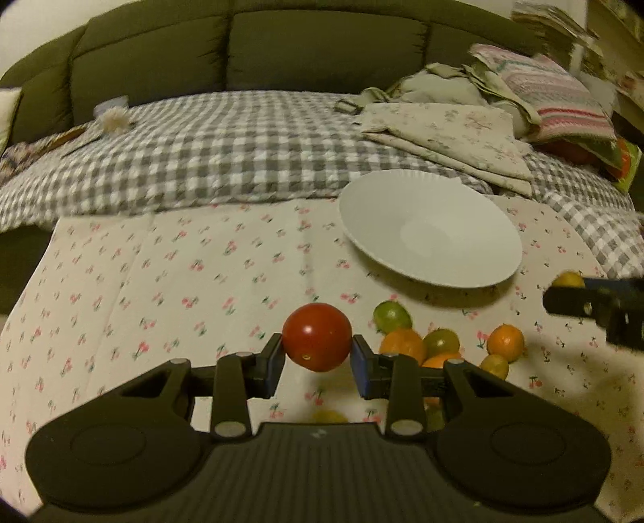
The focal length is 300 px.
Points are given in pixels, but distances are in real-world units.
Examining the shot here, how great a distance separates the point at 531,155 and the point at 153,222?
69.1 cm

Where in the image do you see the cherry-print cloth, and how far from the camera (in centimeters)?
[181, 281], 28.2 centimeters

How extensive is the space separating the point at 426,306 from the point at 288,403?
0.154 m

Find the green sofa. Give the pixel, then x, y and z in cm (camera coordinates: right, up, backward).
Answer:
[250,52], at (-19.3, 62.1, -67.4)

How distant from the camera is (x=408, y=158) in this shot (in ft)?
1.327

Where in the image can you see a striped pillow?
(552, 93)

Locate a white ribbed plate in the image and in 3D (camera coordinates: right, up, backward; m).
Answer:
(430, 228), at (0.139, 0.052, -0.351)

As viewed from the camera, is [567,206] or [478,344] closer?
[478,344]

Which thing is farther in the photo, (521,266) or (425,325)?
(521,266)

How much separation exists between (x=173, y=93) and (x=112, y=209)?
556 mm

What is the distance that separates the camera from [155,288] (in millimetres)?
275

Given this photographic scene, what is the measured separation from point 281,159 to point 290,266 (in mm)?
166

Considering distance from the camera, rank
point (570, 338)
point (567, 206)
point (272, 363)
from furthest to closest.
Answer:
1. point (567, 206)
2. point (570, 338)
3. point (272, 363)

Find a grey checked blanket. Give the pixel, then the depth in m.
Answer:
(226, 153), 0.374 m

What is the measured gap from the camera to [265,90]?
69.6cm

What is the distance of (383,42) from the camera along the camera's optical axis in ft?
2.133

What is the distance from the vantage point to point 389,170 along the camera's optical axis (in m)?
0.376

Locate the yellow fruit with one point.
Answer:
[568, 278]

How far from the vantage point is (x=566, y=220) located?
1.135 ft

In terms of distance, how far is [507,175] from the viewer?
403 mm

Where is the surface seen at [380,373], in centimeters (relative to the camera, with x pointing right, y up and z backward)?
(2.4, -3.9, -10.6)

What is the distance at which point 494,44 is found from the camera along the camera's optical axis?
64.9 centimetres

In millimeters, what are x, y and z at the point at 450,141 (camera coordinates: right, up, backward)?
(229, 224, -447)
